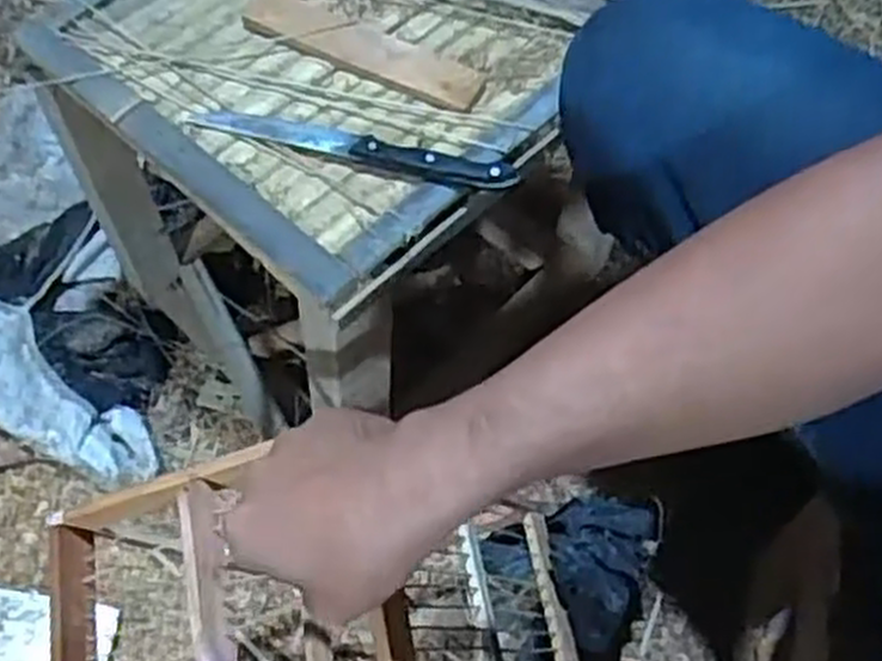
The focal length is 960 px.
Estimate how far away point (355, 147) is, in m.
0.635
